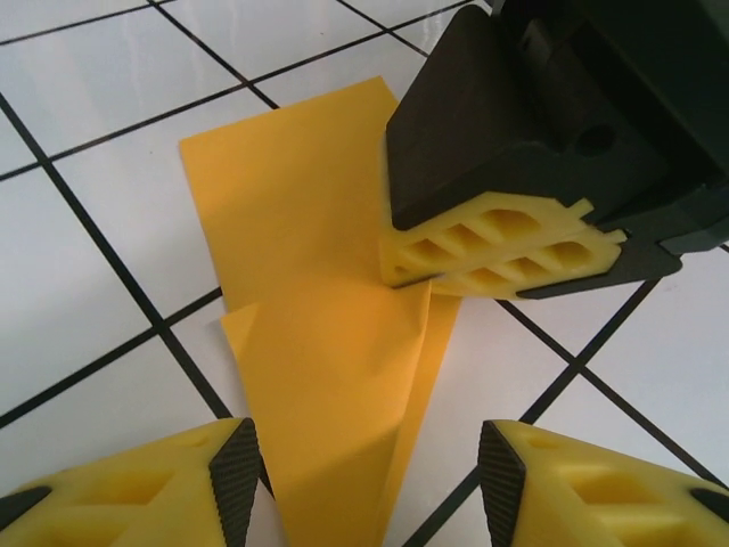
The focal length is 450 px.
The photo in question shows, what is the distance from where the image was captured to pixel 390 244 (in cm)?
10.8

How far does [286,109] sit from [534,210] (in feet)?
0.548

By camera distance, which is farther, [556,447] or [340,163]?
[340,163]

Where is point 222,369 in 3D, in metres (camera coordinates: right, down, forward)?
(-0.044, 0.030, 0.143)

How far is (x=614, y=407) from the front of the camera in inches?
5.75

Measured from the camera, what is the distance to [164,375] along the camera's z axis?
0.140m

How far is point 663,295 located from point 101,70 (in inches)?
10.98

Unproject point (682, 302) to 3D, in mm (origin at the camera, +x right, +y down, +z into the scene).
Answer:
(124, 10, 173)

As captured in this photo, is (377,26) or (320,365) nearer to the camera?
(320,365)

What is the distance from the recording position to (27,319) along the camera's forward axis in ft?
0.479

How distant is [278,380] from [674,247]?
10.8 cm

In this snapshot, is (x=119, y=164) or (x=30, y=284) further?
(x=119, y=164)

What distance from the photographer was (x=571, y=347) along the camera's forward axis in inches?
6.21

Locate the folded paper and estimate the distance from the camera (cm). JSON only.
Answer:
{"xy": [330, 376], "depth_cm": 14.0}

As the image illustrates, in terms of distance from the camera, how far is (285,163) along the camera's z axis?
0.647ft

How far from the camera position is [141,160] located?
0.192m

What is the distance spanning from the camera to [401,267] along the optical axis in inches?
4.70

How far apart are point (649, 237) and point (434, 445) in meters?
0.083
